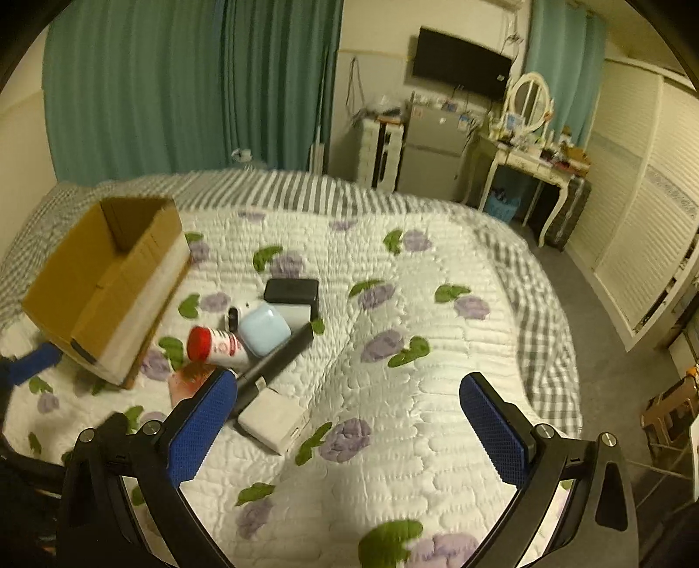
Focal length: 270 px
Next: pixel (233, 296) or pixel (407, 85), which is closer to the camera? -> The closer one is pixel (233, 296).
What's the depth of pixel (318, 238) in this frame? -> Maybe 15.3 inches.
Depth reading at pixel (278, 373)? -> I'd estimate 10.0 inches.
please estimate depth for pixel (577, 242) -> Around 64.5 inches.
